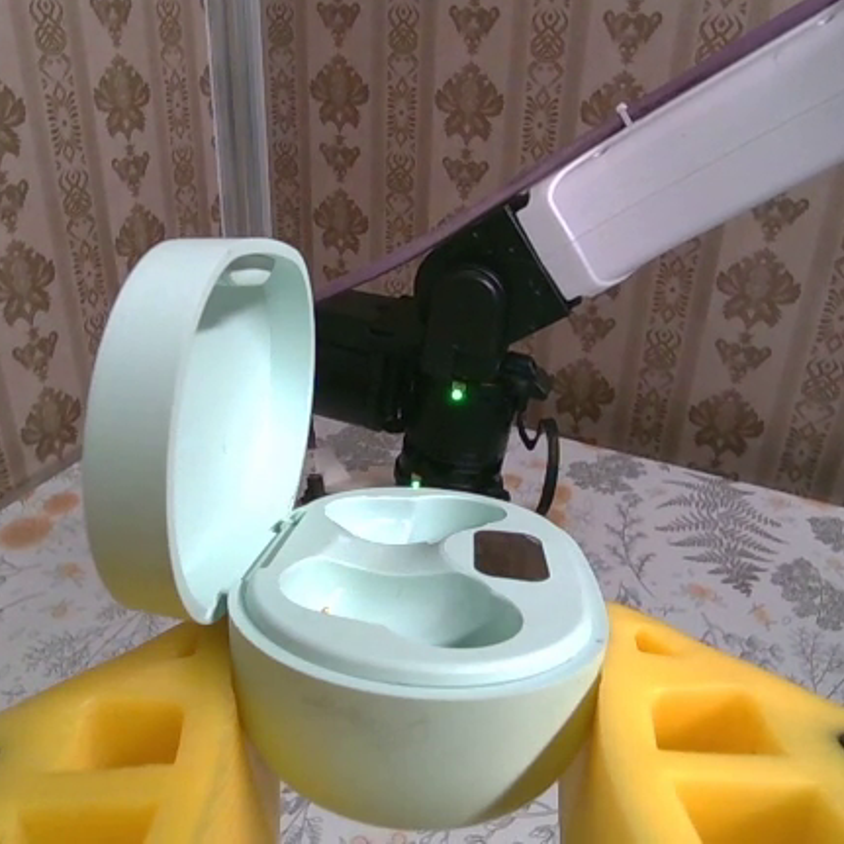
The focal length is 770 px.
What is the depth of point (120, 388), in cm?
6.2
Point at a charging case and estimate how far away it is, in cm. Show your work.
Position in the image: (347, 658)
Endpoints: (108, 326), (547, 786)
Apparent span = √((547 − 108)² + (786 − 326)²) = 636 px
Actual span ≈ 5.6 cm
Depth = focal length × actual span / apparent span = 770 × 5.6 / 636 = 6.8 cm
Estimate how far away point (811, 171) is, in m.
0.30
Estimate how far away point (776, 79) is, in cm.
28.9
